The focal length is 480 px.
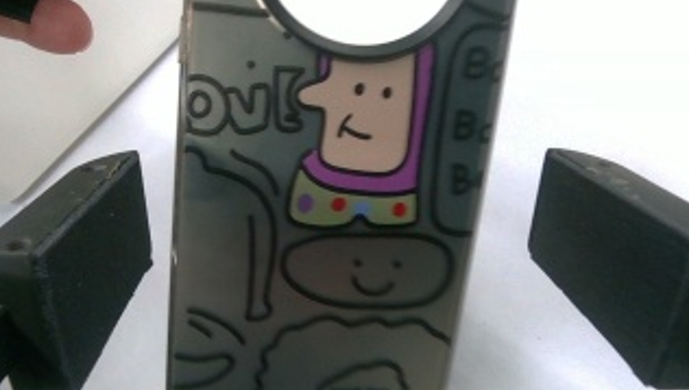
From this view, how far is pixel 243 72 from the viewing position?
0.107 m

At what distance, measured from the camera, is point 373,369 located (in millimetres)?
133

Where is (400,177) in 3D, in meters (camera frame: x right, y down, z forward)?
(0.013, -0.004, 0.113)

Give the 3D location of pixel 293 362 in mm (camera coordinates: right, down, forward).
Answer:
(-14, 46, 129)

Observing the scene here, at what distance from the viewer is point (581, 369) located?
6.07 inches

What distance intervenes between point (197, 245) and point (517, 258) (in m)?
0.122

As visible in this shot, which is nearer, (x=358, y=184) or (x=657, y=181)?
(x=358, y=184)

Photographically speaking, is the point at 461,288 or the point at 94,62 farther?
the point at 94,62

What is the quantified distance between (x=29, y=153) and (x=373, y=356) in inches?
10.86

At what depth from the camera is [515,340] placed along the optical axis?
0.165 meters

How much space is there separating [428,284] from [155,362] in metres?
0.149

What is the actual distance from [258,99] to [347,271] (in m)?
0.045

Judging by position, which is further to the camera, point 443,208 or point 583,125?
point 583,125

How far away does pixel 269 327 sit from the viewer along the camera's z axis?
0.392 feet

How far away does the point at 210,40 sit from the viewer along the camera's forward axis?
0.343 ft

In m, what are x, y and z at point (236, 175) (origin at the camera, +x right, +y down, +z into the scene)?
(-0.024, -0.004, 0.102)

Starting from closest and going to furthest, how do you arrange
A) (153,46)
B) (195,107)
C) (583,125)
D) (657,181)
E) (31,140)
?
(195,107)
(657,181)
(583,125)
(31,140)
(153,46)

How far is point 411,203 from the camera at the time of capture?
119mm

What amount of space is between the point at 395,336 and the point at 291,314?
0.105ft

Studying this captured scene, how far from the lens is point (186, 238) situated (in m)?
0.104

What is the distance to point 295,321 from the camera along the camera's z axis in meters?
0.116

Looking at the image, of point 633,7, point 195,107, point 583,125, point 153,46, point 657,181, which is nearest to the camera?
point 195,107

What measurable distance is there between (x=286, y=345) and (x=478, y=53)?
3.40 inches
